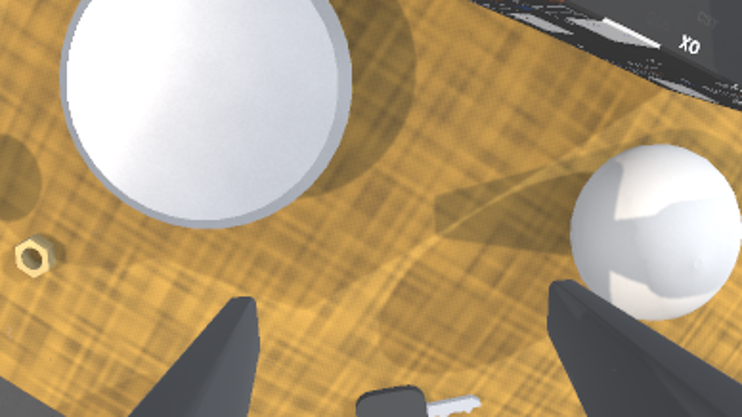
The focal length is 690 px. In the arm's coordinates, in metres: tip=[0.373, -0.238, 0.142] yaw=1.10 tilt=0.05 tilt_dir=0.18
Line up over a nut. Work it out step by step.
Nut: pixel (29, 263)
Spot straight below the gripper: (379, 210)
Offset right in the picture ≈ -0.125 m
Offset up in the picture ≈ -0.014 m
Picture right, in the arm's axes = (cos(yaw), sin(yaw)) = (cos(1.10), sin(1.10)) = (0.454, 0.891)
Picture up, in the arm's axes = (-sin(yaw), cos(yaw)) = (-0.891, 0.454)
Move = offset right × picture right + offset up × picture up = -0.125 × (0.454, 0.891) + (-0.014) × (-0.891, 0.454) = (-0.044, -0.118) m
New position = tip + move = (0.373, -0.238) + (-0.044, -0.118) = (0.329, -0.356) m
Distance to move = √((-0.044)² + (-0.118)²) = 0.126 m
Lined up before the move (within 0.02 m)? 0.126 ≥ 0.02, so no
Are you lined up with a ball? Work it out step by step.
Ball: pixel (656, 232)
Spot straight below the gripper: (379, 210)
Offset right in the picture ≈ 0.075 m
Offset up in the picture ≈ 0.005 m, ignoring height (the point only appears below the landing spot because of the viewpoint)
Picture right, in the arm's axes = (cos(yaw), sin(yaw)) = (cos(1.10), sin(1.10)) = (0.454, 0.891)
Picture up, in the arm's axes = (-sin(yaw), cos(yaw)) = (-0.891, 0.454)
Move = offset right × picture right + offset up × picture up = 0.075 × (0.454, 0.891) + 0.005 × (-0.891, 0.454) = (0.030, 0.069) m
New position = tip + move = (0.373, -0.238) + (0.030, 0.069) = (0.403, -0.169) m
Distance to move = √(0.030² + 0.069²) = 0.075 m
Lined up (within 0.02 m)? 0.075 ≥ 0.02, so no
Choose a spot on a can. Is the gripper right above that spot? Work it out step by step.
Can: pixel (205, 79)
Spot straight below the gripper: (379, 210)
Offset right in the picture ≈ -0.048 m
Offset up in the picture ≈ 0.051 m
Picture right, in the arm's axes = (cos(yaw), sin(yaw)) = (cos(1.10), sin(1.10)) = (0.454, 0.891)
Picture up, in the arm's axes = (-sin(yaw), cos(yaw)) = (-0.891, 0.454)
Move = offset right × picture right + offset up × picture up = -0.048 × (0.454, 0.891) + 0.051 × (-0.891, 0.454) = (-0.067, -0.020) m
New position = tip + move = (0.373, -0.238) + (-0.067, -0.020) = (0.306, -0.258) m
Distance to move = √((-0.067)² + (-0.020)²) = 0.070 m
Lined up (within 0.02 m)? 0.070 ≥ 0.02, so no
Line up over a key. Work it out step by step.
Key: pixel (402, 416)
Spot straight below the gripper: (379, 210)
Offset right in the picture ≈ 0.006 m
Offset up in the picture ≈ -0.081 m
Picture right, in the arm's axes = (cos(yaw), sin(yaw)) = (cos(1.10), sin(1.10)) = (0.454, 0.891)
Picture up, in the arm's axes = (-sin(yaw), cos(yaw)) = (-0.891, 0.454)
Move = offset right × picture right + offset up × picture up = 0.006 × (0.454, 0.891) + (-0.081) × (-0.891, 0.454) = (0.075, -0.031) m
New position = tip + move = (0.373, -0.238) + (0.075, -0.031) = (0.448, -0.269) m
Distance to move = √(0.075² + (-0.031)²) = 0.081 m
Lined up before the move (within 0.02 m)? 0.081 ≥ 0.02, so no
